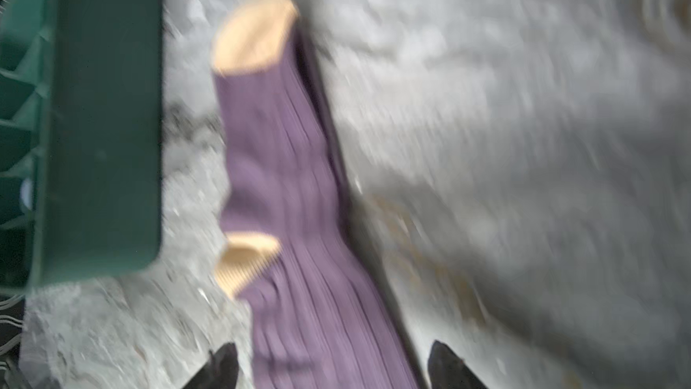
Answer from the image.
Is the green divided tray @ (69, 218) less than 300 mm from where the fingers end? Yes.
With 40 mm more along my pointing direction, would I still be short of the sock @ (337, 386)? No.
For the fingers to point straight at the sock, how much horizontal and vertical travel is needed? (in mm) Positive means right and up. 3, -53
